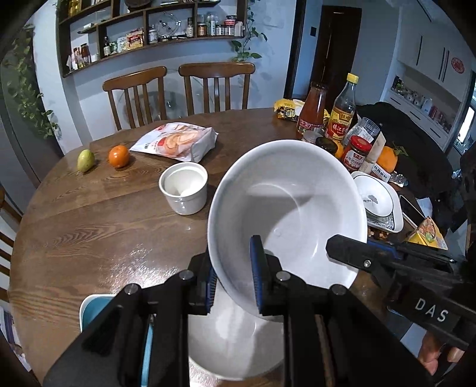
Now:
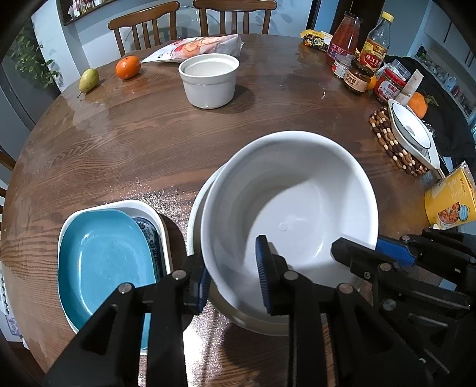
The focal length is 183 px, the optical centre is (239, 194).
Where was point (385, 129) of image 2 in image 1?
hidden
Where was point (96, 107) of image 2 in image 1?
[94, 195]
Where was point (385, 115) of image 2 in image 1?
hidden
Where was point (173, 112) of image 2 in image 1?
[159, 215]
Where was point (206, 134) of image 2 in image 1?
[185, 240]
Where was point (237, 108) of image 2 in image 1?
hidden
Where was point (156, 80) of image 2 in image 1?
[144, 176]
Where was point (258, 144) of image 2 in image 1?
moved
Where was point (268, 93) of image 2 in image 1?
hidden
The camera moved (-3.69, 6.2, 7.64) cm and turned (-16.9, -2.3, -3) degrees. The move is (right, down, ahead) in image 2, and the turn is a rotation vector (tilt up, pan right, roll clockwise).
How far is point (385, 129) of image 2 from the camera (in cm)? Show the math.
In image 1: hidden, so can't triangulate
Depth ≈ 23.7 cm
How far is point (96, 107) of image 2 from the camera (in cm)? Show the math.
In image 1: (94, 195)
Lens distortion: too large to triangulate
Depth ≈ 25.7 cm
